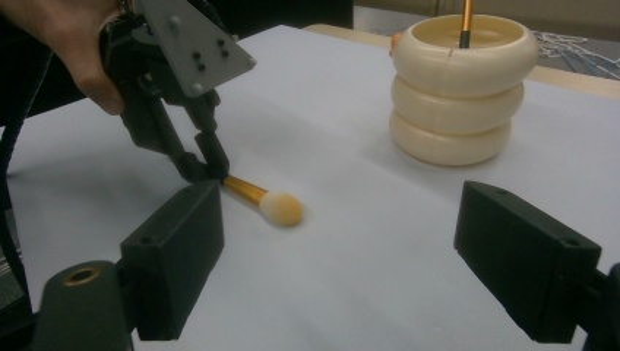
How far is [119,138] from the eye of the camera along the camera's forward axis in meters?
0.37

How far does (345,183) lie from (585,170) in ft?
0.63

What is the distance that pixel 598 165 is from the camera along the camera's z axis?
10.07 inches

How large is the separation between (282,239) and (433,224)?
11.1 centimetres

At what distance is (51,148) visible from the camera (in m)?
0.37

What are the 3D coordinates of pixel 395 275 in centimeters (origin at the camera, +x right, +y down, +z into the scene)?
(5.6, 6.4, 20.4)

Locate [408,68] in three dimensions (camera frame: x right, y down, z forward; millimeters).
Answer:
(75, -82, 239)

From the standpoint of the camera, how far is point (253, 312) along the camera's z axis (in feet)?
0.65

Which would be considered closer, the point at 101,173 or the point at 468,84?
the point at 468,84

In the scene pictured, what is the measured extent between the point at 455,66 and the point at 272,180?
170mm

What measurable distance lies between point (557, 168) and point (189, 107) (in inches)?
11.97

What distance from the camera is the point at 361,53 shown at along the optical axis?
485 mm

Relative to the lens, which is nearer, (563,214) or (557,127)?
(563,214)

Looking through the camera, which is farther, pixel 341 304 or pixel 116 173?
pixel 116 173

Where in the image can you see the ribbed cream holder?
(459, 88)

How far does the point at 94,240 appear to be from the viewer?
255 mm

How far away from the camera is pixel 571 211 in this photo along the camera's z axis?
22.5 centimetres

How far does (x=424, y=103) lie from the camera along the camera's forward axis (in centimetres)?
24.4
